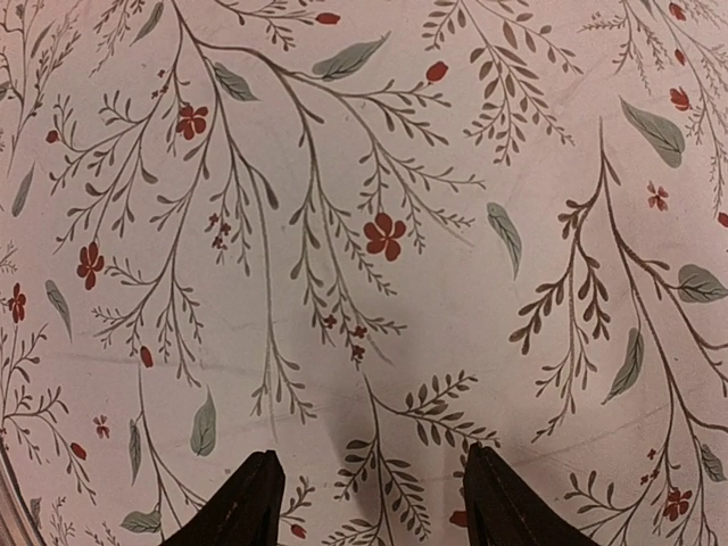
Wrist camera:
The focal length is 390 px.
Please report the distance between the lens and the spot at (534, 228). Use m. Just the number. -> 0.117
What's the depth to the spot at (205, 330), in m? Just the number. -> 0.127
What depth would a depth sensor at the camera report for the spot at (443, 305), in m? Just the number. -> 0.119
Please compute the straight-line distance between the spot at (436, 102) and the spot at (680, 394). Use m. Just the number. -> 0.141
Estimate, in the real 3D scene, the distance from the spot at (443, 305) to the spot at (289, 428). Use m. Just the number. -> 0.065
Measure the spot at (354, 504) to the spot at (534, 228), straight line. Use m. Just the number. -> 0.111
